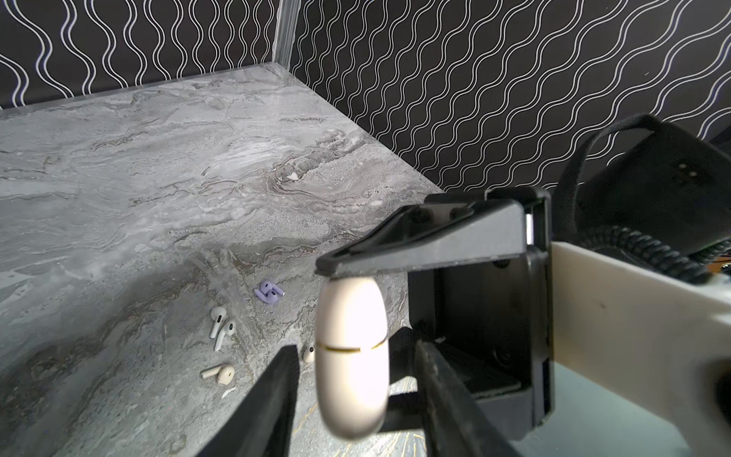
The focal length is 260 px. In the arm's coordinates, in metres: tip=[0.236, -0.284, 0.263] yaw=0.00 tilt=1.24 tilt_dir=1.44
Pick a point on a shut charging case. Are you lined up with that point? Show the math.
Shut charging case: at (350, 356)
Where the gripper would land if lowered vertically: (357, 361)
Error right in the picture ~ -0.012 m
Error up in the picture ~ -0.005 m
Picture right, in the arm's axes = (cos(yaw), sin(yaw)) = (cos(0.00), sin(0.00)) = (1.000, 0.000)
Picture up, in the arm's axes = (-sin(yaw), cos(yaw)) = (0.000, 1.000)
Move = error right * picture right + error up * picture up = -0.012 * (1.000, 0.000) + (-0.005) * (0.000, 1.000) = (-0.012, -0.005) m
Target = tip + move = (0.236, -0.284) + (-0.012, -0.005) = (0.224, -0.289) m
Distance to move = sqrt((-0.012)**2 + (-0.005)**2) = 0.013 m
Lined up (within 0.02 m)? 0.013 < 0.02, so yes
